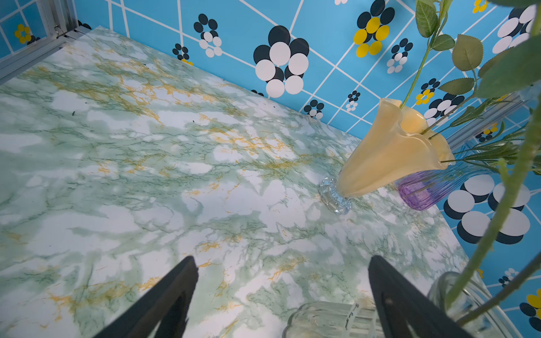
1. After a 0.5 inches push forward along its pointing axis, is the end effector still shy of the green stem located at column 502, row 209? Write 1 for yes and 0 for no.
1
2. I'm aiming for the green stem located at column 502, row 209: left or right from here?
right
